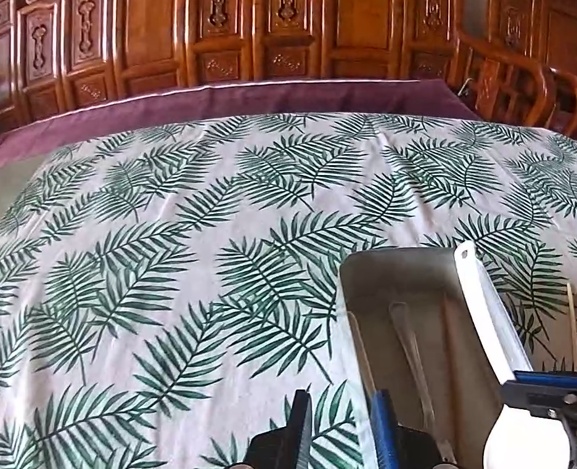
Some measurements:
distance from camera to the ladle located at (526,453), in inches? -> I'd estimate 6.1 in.
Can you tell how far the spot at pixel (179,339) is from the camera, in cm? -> 29.9 cm.
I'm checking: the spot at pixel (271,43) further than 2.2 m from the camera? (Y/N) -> N
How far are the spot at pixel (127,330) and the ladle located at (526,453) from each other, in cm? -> I'd say 31.9 cm.
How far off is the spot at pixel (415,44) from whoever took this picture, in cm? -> Close to 113.3 cm.
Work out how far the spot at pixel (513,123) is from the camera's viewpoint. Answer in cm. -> It's 83.3 cm away.
